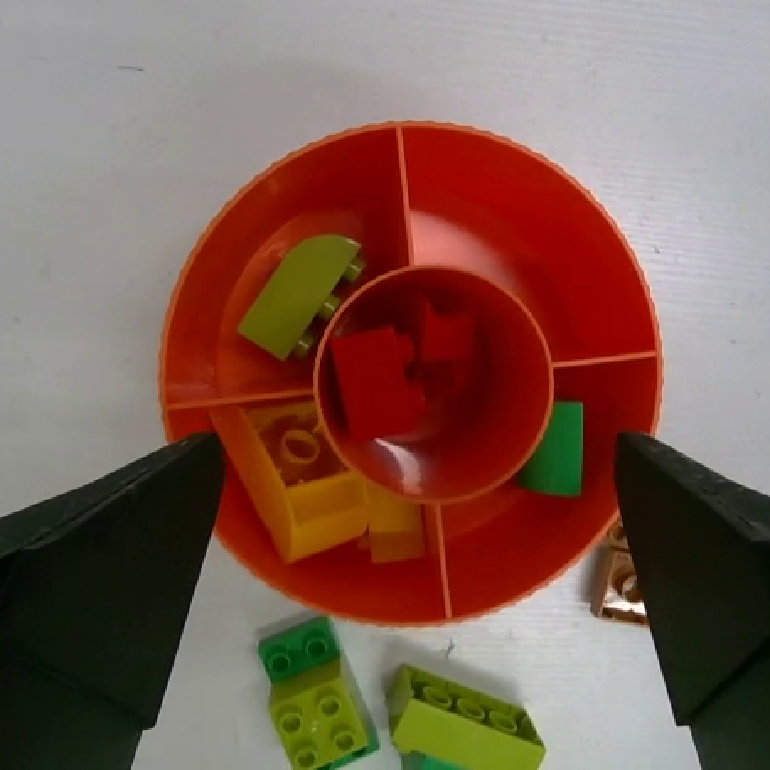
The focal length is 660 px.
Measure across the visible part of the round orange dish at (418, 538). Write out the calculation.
Actual size ≈ 14.7 cm
Opposite edges: (302, 149), (525, 595)
Size in pixels = sqrt((525 - 302)^2 + (595 - 149)^2) = 499 px
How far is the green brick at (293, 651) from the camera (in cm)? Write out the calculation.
Actual size ≈ 3.1 cm
Opposite edges: (263, 664), (335, 635)
Size in pixels = sqrt((335 - 263)^2 + (664 - 635)^2) = 78 px
Distance from the camera = focal length * actual size / size in pixels = 660 * 3.1 / 78 = 26.2 cm
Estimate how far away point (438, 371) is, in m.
0.21
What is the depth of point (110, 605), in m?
0.10
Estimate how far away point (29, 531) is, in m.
0.09
